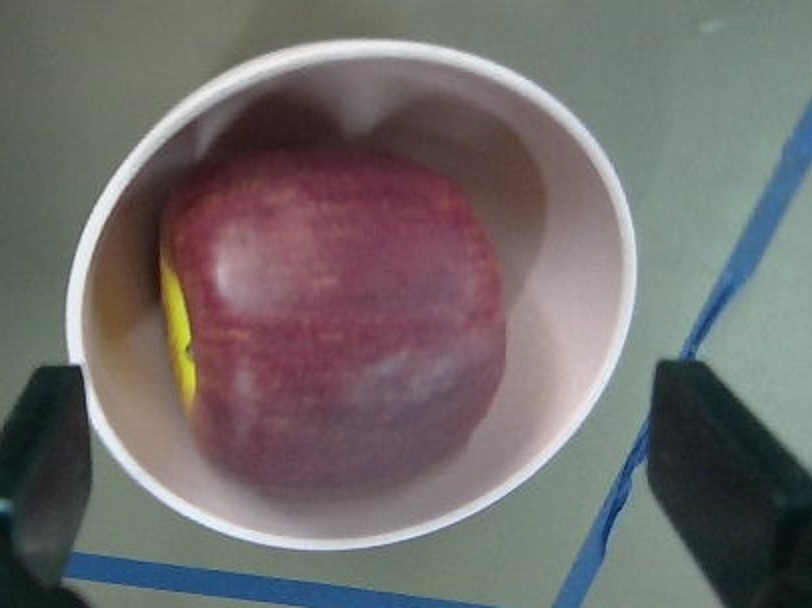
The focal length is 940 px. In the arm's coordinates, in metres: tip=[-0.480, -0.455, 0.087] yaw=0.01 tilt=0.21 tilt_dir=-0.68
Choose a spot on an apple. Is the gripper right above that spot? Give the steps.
Apple: at (333, 291)
Spot straight below the gripper: (343, 341)
Error right in the image ≈ -0.002 m
Error up in the image ≈ 0.009 m
Image right, in the arm's axes = (cos(yaw), sin(yaw)) = (cos(0.01), sin(0.01)) = (1.000, 0.010)
Image up, in the arm's axes = (-sin(yaw), cos(yaw)) = (-0.010, 1.000)
Move = error right × image right + error up × image up = -0.002 × (1.000, 0.010) + 0.009 × (-0.010, 1.000) = (-0.002, 0.009) m
New position = tip + move = (-0.480, -0.455) + (-0.002, 0.009) = (-0.482, -0.446) m
Length of the move = √((-0.002)² + 0.009²) = 0.009 m
Lined up (within 0.02 m)? 0.009 < 0.02, so yes
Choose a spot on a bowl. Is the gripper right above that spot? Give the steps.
Bowl: at (453, 111)
Spot straight below the gripper: (343, 341)
Error right in the image ≈ 0.033 m
Error up in the image ≈ 0.032 m
Image right, in the arm's axes = (cos(yaw), sin(yaw)) = (cos(0.01), sin(0.01)) = (1.000, 0.010)
Image up, in the arm's axes = (-sin(yaw), cos(yaw)) = (-0.010, 1.000)
Move = error right × image right + error up × image up = 0.033 × (1.000, 0.010) + 0.032 × (-0.010, 1.000) = (0.033, 0.032) m
New position = tip + move = (-0.480, -0.455) + (0.033, 0.032) = (-0.447, -0.423) m
Length of the move = √(0.033² + 0.032²) = 0.046 m
Lined up (within 0.02 m)? 0.046 ≥ 0.02, so no
